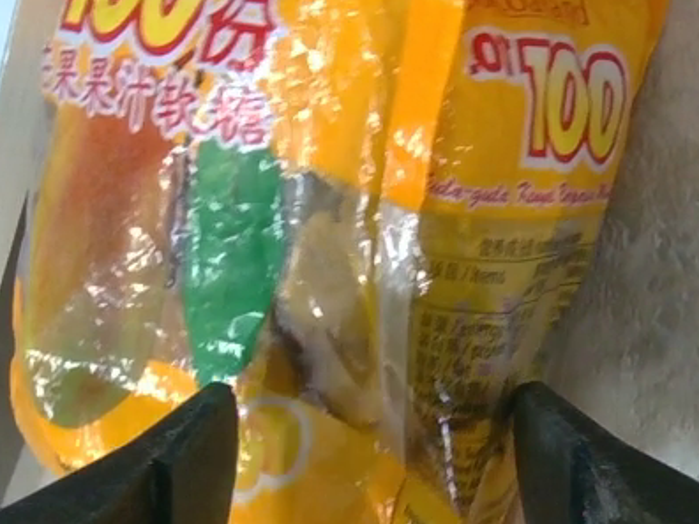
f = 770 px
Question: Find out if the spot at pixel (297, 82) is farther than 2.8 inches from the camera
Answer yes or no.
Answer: yes

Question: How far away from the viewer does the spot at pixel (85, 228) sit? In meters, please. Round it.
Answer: The spot at pixel (85, 228) sits about 0.15 meters away.

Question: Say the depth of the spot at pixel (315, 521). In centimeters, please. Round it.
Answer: About 13 centimeters from the camera.

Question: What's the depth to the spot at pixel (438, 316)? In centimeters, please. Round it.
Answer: I'd say 11 centimeters.

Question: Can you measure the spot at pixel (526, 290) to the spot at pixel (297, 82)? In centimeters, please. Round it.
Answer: approx 5 centimeters

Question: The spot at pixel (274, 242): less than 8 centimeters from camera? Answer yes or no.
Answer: no

